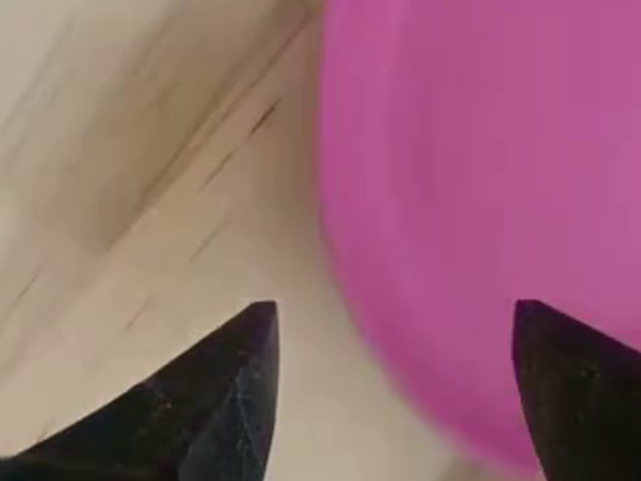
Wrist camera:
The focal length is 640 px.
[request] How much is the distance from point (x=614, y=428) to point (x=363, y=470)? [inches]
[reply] Around 4 inches, point to point.
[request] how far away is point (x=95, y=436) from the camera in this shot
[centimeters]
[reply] Its depth is about 6 centimeters.
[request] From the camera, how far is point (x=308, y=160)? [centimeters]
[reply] Estimated at 15 centimeters.
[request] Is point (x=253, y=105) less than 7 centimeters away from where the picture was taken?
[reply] No.
